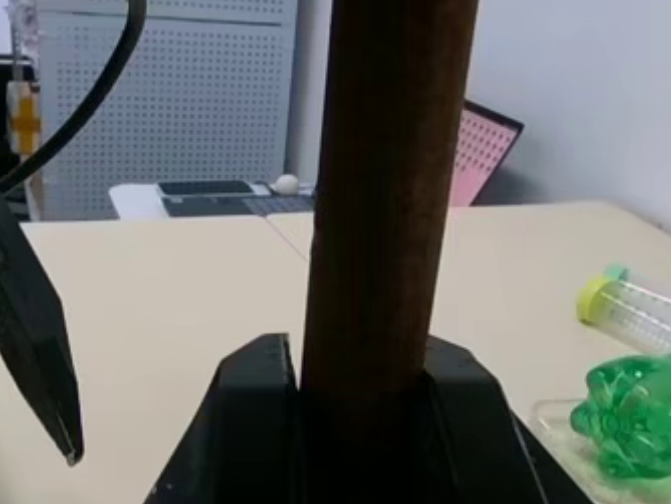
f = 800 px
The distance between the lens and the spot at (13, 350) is 17.8 centimetres.
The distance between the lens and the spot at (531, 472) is 6.9 centimetres.
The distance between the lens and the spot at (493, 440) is 7.1 centimetres.
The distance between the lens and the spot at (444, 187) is 7.4 centimetres.
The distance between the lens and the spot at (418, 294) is 7.5 centimetres.
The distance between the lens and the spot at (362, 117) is 7.1 centimetres.
